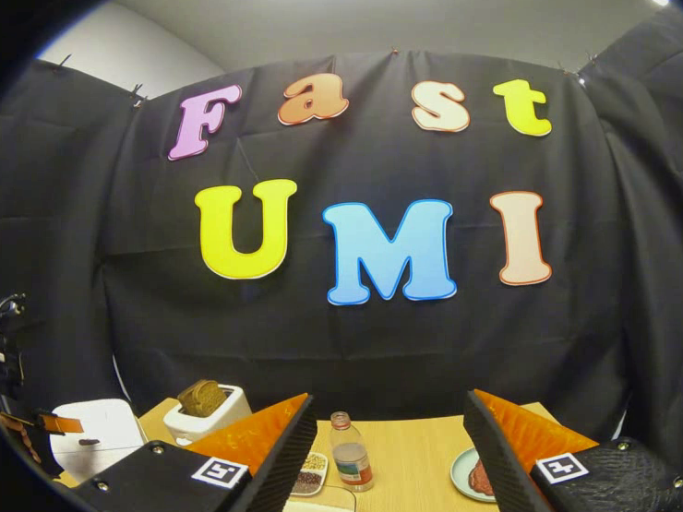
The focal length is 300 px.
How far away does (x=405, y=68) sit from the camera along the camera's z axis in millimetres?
830

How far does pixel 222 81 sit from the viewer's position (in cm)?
86.6

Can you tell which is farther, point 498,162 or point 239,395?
point 498,162

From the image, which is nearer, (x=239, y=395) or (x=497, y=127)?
(x=239, y=395)

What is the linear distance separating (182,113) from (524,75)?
4.124 ft

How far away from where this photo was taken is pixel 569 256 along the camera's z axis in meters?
0.671

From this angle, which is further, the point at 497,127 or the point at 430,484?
the point at 497,127

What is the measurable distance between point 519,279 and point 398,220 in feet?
1.239

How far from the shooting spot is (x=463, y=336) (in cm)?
70.6

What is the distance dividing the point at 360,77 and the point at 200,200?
0.684m

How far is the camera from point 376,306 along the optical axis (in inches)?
29.61

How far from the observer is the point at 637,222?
0.532m

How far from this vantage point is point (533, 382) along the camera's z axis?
2.122 feet

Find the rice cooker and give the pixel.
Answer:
(94, 433)

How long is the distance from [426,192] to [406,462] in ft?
2.477

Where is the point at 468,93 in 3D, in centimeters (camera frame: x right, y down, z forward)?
(39.1, -62.8, 78.7)

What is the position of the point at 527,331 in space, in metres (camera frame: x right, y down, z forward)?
(0.503, 0.234, 0.672)

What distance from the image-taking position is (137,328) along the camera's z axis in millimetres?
767
